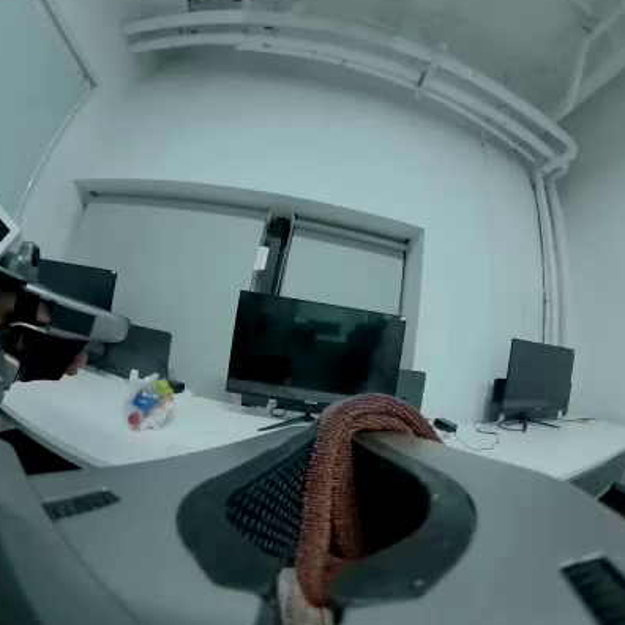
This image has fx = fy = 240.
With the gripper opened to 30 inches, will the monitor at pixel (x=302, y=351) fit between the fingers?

yes

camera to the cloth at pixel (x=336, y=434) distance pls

Estimated at 3.5 inches.

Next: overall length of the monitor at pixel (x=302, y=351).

That's around 24.1 inches.

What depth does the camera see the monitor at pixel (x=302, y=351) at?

About 32.3 inches.

